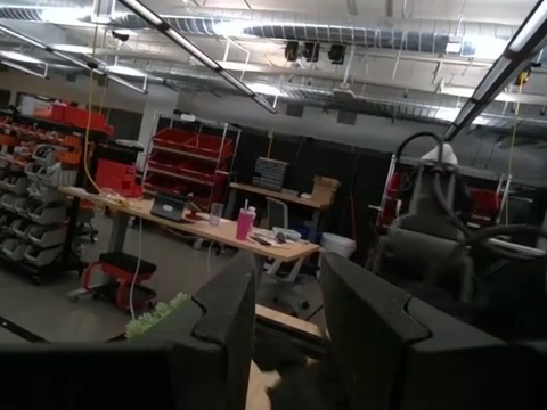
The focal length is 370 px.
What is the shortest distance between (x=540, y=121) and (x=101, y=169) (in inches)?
166.59

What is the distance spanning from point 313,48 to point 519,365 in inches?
169.57

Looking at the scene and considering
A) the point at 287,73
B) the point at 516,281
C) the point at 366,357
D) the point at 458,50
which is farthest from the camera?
the point at 287,73

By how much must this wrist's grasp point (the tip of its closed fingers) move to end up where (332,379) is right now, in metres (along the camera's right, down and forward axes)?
(0.040, 0.115, 0.176)

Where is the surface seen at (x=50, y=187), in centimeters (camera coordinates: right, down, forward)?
(-177.2, -14.1, 283.5)

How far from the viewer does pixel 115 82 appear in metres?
5.172

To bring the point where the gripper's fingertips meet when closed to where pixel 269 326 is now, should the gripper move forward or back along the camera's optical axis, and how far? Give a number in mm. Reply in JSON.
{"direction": "forward", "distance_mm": 704}

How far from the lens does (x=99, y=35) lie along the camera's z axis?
15.254ft

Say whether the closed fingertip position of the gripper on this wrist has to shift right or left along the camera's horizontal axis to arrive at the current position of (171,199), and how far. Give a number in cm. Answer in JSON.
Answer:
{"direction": "left", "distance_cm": 66.1}

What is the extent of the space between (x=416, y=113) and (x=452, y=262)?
446.4 centimetres

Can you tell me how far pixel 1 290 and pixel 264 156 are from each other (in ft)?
10.488

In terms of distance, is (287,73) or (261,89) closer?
(287,73)

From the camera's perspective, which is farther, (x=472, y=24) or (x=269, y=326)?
(x=472, y=24)

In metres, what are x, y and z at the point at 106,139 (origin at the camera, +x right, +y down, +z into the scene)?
(-1.429, -0.560, 3.084)

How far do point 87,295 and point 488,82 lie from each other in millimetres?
3564

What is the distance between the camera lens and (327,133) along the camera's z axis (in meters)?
4.761

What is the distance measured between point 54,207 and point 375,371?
11.052 feet

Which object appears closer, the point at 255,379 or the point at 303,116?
the point at 255,379

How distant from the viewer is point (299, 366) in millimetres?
345

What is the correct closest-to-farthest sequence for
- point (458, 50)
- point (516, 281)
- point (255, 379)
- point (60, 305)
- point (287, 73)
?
point (255, 379) → point (516, 281) → point (60, 305) → point (458, 50) → point (287, 73)

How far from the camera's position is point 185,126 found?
16.429 ft

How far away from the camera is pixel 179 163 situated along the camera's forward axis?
487.6cm

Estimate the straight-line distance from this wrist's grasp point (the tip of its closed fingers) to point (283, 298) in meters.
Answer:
3.516

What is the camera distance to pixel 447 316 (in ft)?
0.219

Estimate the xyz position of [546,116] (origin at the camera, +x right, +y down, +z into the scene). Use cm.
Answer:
(274.5, -89.0, 383.0)

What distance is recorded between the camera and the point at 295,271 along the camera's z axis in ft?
10.870

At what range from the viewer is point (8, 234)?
114.92 inches
